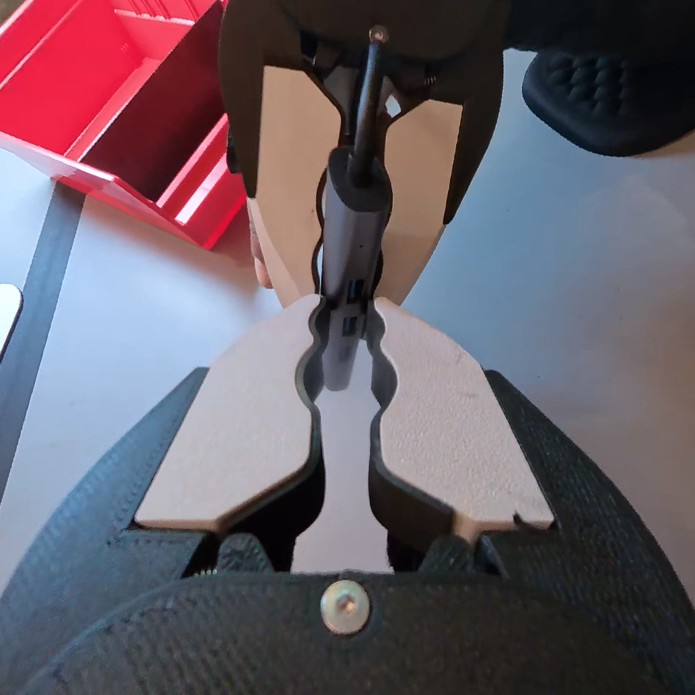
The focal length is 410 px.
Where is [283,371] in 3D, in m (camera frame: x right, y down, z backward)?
(-0.015, 0.005, -0.094)

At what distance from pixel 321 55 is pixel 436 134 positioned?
4.6 centimetres

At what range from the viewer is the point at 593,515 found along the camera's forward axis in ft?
0.216

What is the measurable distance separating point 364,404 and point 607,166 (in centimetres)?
24.1

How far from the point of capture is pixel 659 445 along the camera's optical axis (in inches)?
8.78

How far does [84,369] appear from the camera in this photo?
343 mm

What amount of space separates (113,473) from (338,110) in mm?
122

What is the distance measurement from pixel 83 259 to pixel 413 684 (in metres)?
0.449

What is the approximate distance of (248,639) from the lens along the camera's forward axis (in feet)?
0.159

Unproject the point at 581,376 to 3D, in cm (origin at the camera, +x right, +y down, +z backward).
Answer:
(14.0, 1.6, -24.4)

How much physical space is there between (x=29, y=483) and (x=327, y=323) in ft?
1.078

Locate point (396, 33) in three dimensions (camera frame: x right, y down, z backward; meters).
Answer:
(0.015, -0.099, -0.123)

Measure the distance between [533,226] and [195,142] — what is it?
12.78 inches

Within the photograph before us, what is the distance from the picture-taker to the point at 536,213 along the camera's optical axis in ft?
0.936

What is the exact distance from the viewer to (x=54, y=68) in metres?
0.410

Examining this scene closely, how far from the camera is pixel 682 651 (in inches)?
2.02

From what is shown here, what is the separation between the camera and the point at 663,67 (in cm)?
27.6

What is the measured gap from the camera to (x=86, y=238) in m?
0.397
